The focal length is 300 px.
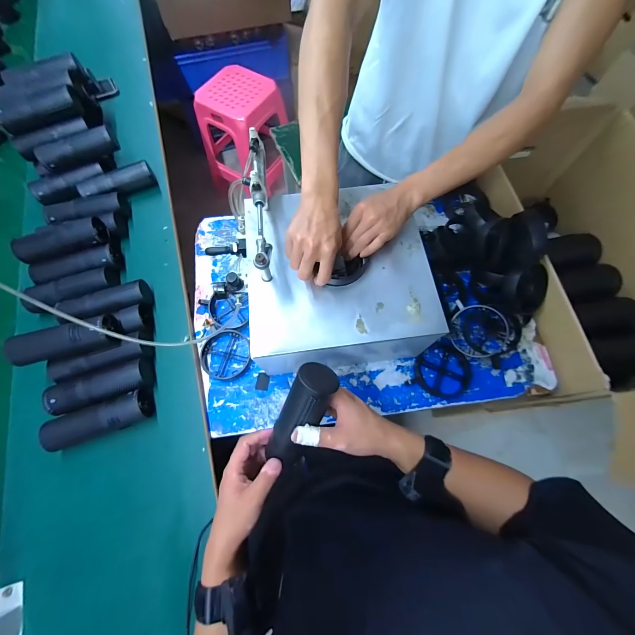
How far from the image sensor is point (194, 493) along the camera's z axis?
0.50 meters

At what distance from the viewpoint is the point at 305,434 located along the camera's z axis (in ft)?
1.18

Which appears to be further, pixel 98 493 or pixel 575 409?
pixel 575 409

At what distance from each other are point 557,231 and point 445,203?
1.894 feet

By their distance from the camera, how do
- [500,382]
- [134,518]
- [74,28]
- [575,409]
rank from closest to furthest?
[134,518] → [500,382] → [575,409] → [74,28]

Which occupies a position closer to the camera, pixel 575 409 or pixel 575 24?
pixel 575 24

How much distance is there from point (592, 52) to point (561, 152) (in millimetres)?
667

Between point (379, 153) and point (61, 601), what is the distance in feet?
3.23

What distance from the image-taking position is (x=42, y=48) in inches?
42.16

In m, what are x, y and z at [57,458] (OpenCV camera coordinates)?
(-0.460, 0.248, 0.521)

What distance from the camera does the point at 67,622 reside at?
0.45m

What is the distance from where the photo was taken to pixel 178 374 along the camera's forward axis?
577 millimetres

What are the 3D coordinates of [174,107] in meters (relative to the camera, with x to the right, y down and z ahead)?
(-0.768, -1.126, 1.581)

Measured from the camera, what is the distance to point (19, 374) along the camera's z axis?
566 millimetres

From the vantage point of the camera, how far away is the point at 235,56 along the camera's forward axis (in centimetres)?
144.4

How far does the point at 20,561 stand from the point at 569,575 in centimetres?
72.8

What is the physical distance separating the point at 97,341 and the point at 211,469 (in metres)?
0.30

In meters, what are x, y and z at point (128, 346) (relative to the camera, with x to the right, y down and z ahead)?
(-0.344, 0.053, 0.538)

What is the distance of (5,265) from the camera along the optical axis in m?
0.88

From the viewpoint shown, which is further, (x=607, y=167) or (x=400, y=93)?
(x=607, y=167)

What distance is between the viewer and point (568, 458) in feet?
3.57

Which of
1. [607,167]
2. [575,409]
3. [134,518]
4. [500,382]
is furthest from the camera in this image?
[575,409]

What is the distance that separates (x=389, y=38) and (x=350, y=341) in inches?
20.49
